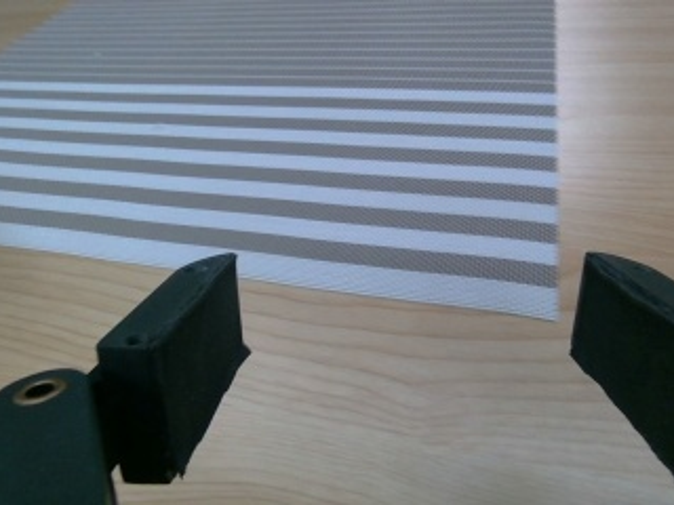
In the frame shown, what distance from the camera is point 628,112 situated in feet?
0.735

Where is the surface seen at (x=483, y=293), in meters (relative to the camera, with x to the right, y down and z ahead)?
(0.057, 0.016, 0.173)

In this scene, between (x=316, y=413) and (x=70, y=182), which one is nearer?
(x=316, y=413)

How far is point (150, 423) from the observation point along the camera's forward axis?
2.69 inches

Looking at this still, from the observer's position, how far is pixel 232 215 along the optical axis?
0.226 metres

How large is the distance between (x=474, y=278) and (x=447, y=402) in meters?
0.052

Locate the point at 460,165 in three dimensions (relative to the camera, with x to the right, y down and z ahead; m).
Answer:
(0.061, -0.043, 0.221)

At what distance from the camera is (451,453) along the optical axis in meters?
0.139

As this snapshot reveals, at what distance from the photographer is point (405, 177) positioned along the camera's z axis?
22.2 centimetres

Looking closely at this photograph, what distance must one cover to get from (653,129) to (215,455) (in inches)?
9.49

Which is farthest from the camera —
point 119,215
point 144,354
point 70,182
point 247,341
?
point 70,182

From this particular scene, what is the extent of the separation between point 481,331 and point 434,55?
204mm

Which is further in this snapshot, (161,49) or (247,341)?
(161,49)

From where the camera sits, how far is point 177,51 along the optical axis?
36.1cm

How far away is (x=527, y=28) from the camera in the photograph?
0.972 feet

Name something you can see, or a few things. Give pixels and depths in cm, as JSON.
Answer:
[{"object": "striped placemat", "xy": [272, 137], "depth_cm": 26.3}]

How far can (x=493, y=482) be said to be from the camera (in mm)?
132

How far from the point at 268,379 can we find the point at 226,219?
3.53 inches
